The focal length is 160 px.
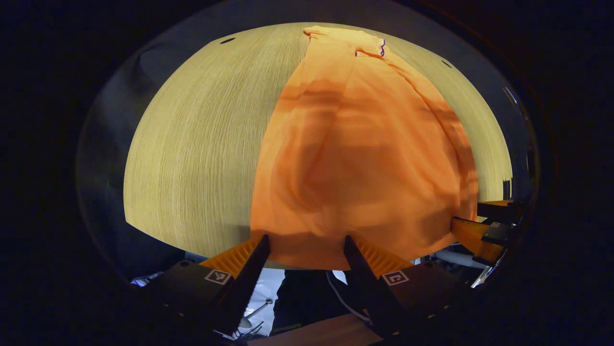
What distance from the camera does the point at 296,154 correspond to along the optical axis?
0.14m

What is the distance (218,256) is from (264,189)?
3.39 inches

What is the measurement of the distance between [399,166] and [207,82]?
34.3cm

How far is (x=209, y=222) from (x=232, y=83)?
230 mm

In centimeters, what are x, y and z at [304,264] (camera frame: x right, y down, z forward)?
(-0.4, 10.2, 13.7)

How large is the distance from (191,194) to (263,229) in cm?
10.4

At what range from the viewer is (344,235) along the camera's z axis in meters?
0.14

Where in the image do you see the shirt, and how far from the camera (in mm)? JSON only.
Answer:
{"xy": [355, 158], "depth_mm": 149}

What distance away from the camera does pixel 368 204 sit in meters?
0.14

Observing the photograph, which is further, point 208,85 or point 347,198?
point 208,85

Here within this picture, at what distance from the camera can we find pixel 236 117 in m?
0.16

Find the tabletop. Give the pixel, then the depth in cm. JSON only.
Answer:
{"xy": [201, 144], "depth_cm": 15.8}

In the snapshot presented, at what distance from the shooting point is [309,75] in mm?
169

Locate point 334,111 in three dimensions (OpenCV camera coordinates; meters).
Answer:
(0.030, -0.084, 0.157)

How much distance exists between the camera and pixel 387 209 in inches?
5.51

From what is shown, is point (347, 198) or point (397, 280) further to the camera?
point (347, 198)

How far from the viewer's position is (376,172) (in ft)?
0.48

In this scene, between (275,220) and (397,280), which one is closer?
(397,280)

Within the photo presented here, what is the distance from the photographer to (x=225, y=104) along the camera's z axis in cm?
16.9
